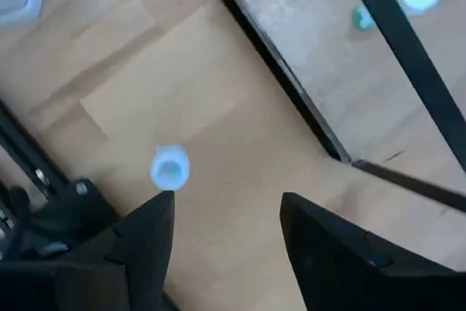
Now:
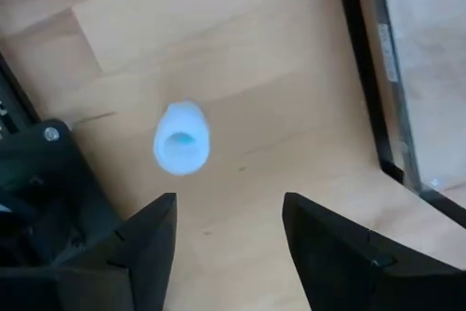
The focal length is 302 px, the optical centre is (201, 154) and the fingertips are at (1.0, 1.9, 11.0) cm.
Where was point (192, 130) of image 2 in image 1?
[176, 158]
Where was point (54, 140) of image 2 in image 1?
[84, 193]
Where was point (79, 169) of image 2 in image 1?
[106, 211]
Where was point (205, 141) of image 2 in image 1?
[186, 164]
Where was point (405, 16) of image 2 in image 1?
[291, 51]
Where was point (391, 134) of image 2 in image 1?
[323, 129]
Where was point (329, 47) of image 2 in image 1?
[258, 81]
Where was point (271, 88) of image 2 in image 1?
[227, 119]
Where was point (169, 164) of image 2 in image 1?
[163, 184]
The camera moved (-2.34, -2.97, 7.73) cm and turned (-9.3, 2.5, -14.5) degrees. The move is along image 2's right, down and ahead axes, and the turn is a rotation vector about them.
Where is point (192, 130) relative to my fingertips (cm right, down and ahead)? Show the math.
In image 1: (176, 158)
Lens distortion: small
Without the rotation = (176, 158) rotated by (9.3, -2.5, 14.5) degrees = (168, 101)
Shift in y = 101 - 130 = -29 px
Pixels from centre = 101 - 154 = -53 px
Depth = (focal length · move down - pixels from centre · move ahead) / shift = (302 · (-2.97) - (-53) · 7.73) / (-29) = (-896.94 - (-409.69)) / (-29) = -487.25 / (-29) = 16.8 cm
Right of the camera = (x - centre x) · depth / focal length = (192 - 201) · 16.8 / 302 = -0.5 cm
Down from the camera = (y - centre y) · depth / focal length = (130 - 154) · 16.8 / 302 = -1.3 cm
Offset = (right, down, depth) - fingertips = (-0.5, -1.3, 16.8) - (1.0, 1.9, 11.0) = (-1.5, -3.2, 5.8) cm
Between the fingers? no
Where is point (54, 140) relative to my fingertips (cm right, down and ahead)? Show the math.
In image 1: (84, 193)
Lens distortion: small
Without the rotation = (84, 193) rotated by (9.3, -2.5, 14.5) degrees = (69, 112)
Shift in y = 112 - 140 = -28 px
Pixels from centre = 112 - 154 = -42 px
Depth = (focal length · move down - pixels from centre · move ahead) / shift = (302 · (-2.97) - (-42) · 7.73) / (-28) = (-896.94 - (-324.66)) / (-28) = -572.28 / (-28) = 20.4 cm
Right of the camera = (x - centre x) · depth / focal length = (54 - 201) · 20.4 / 302 = -9.9 cm
Down from the camera = (y - centre y) · depth / focal length = (140 - 154) · 20.4 / 302 = -0.9 cm
Offset = (right, down, depth) - fingertips = (-9.9, -0.9, 20.4) - (1.0, 1.9, 11.0) = (-10.9, -2.8, 9.4) cm
Between the fingers? no
